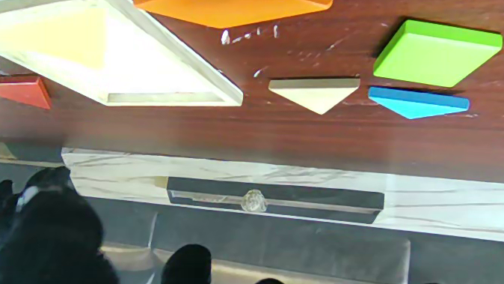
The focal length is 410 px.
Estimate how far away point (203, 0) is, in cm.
19.7
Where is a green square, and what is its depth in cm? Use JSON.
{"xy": [433, 52], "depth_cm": 20.8}
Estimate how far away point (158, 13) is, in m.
0.21
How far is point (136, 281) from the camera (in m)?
0.74
